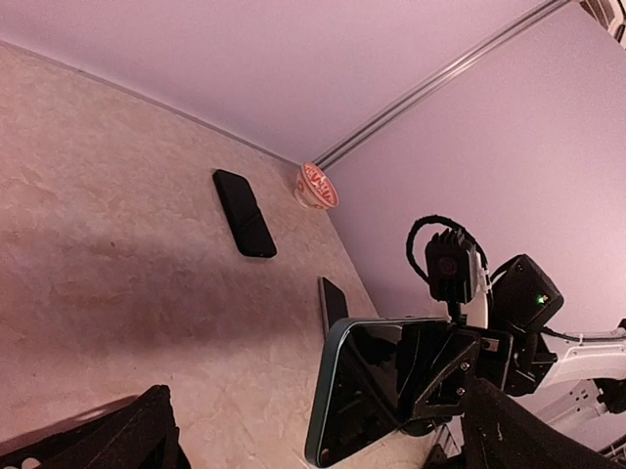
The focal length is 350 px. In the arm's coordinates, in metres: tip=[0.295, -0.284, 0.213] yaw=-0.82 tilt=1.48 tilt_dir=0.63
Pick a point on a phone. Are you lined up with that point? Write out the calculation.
Phone: pixel (250, 234)
Spot straight below the gripper: (92, 465)
Offset right in the picture ≈ 0.081 m
Offset up in the picture ≈ 0.358 m
Picture right, in the arm's axes = (cos(yaw), sin(yaw)) = (cos(-0.82), sin(-0.82)) = (0.682, -0.731)
Picture up, in the arm's axes = (-sin(yaw), cos(yaw)) = (0.731, 0.682)
Move = offset right · picture right + offset up · picture up = 0.081 · (0.682, -0.731) + 0.358 · (0.731, 0.682) = (0.317, 0.185) m
Goal = tip + move = (0.295, -0.284) + (0.317, 0.185) = (0.612, -0.099) m
Distance to move = √(0.317² + 0.185²) = 0.367 m
Lined up (within 0.02 m)? 0.367 ≥ 0.02, so no
